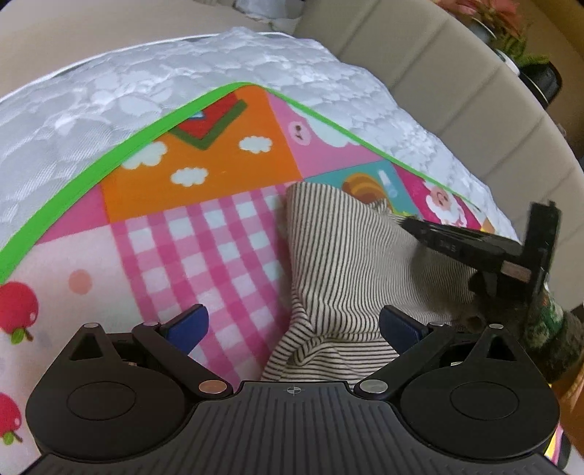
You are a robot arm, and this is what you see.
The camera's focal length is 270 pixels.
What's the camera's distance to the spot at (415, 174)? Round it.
The camera is 43 cm from the spot at (415, 174).
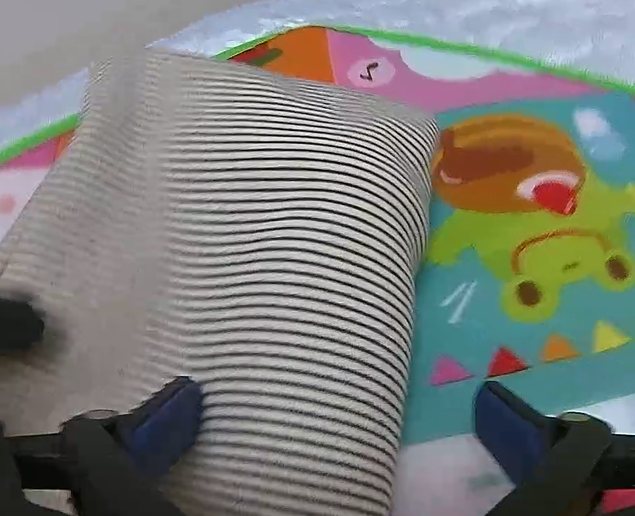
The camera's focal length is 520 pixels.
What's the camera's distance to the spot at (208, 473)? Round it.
The camera is 12 cm from the spot at (208, 473).
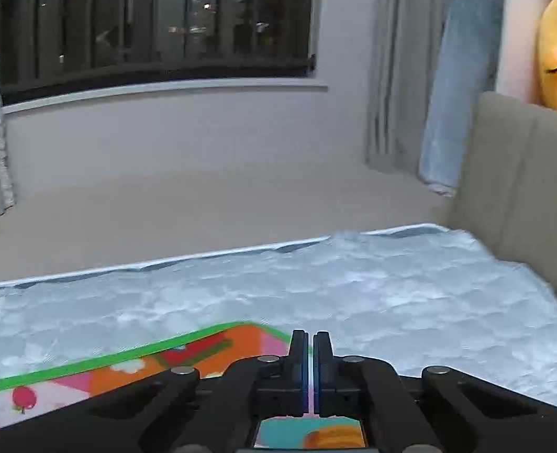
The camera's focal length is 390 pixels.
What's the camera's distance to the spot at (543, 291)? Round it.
The camera is 60 cm from the spot at (543, 291).
